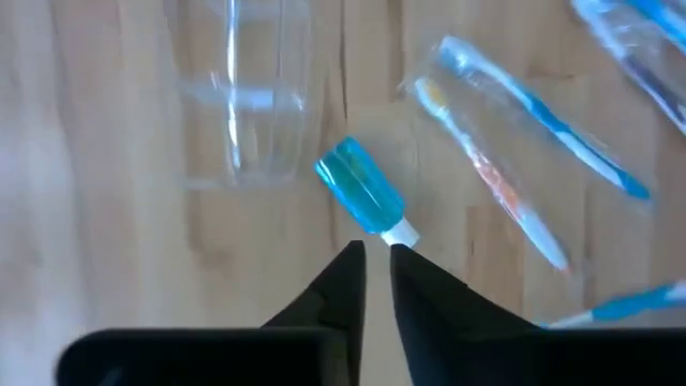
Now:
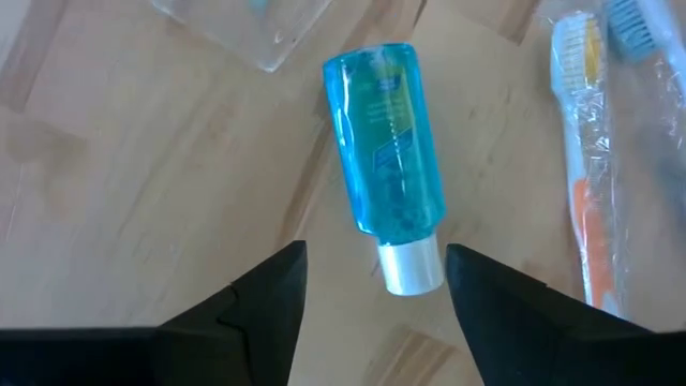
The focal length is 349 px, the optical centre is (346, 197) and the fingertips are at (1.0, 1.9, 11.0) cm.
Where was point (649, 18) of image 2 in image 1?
[459, 57]
